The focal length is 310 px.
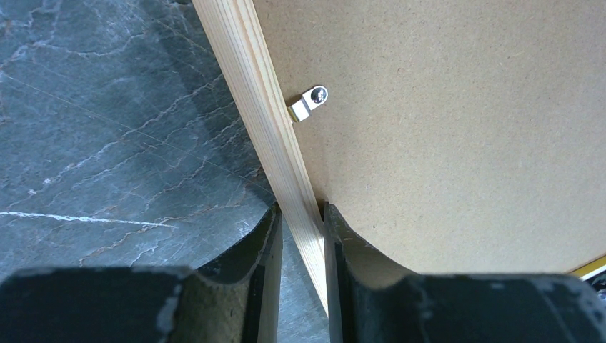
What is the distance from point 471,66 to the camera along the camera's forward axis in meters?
0.145

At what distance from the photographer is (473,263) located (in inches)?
10.29

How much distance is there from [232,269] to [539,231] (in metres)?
0.294

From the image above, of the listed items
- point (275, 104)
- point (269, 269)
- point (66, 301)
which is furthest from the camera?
point (275, 104)

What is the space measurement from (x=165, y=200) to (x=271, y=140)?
0.053 metres

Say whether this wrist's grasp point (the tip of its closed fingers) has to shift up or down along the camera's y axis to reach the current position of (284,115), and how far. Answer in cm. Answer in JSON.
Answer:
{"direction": "up", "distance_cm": 4.1}

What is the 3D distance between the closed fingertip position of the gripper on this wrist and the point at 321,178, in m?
0.018

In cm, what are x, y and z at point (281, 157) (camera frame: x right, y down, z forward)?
(-1.1, -0.6, 13.1)

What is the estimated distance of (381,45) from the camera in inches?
4.87

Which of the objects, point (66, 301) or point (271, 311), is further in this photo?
point (271, 311)

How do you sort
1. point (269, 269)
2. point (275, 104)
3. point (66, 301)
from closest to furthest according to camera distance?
point (66, 301)
point (269, 269)
point (275, 104)

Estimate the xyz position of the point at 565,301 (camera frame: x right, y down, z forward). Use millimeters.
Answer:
(27, 13, 32)

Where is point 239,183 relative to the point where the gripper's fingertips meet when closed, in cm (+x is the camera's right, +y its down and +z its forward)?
(-2.9, -1.4, -0.9)

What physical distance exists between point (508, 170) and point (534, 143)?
0.022 m

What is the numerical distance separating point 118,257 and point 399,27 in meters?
0.158

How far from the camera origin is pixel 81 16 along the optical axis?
0.292 feet

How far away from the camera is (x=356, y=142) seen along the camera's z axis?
5.80 inches

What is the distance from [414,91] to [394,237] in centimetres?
10.1

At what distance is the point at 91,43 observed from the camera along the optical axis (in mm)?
93

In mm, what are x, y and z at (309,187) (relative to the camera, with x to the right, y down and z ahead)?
(0, 7, 145)

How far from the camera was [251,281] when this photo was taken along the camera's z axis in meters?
0.066

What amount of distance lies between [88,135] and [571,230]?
37.6 cm

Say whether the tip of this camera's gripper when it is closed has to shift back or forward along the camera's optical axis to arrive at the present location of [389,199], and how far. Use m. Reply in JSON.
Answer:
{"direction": "forward", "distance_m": 0.031}

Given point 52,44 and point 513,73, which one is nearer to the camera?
point 52,44

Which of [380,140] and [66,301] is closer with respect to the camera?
[66,301]

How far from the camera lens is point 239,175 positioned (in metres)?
0.137

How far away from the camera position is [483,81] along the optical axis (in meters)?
0.153
